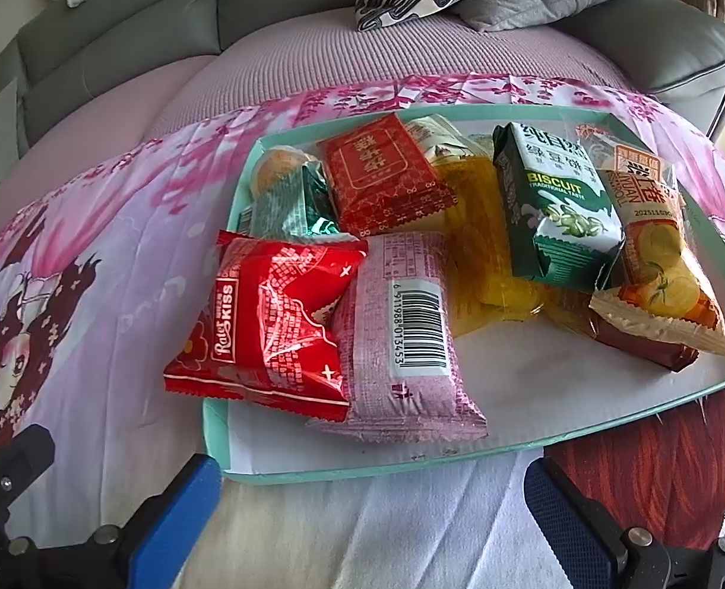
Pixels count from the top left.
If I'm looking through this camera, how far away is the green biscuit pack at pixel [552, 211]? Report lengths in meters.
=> about 0.103 m
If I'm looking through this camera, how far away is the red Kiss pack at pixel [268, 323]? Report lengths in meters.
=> about 0.116 m
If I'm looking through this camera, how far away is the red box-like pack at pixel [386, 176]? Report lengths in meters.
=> about 0.184 m
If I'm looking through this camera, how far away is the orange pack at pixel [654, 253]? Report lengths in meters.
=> about 0.101 m
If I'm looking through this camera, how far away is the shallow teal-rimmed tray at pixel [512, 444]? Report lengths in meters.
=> about 0.129 m
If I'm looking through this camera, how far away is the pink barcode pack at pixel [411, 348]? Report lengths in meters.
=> about 0.123 m
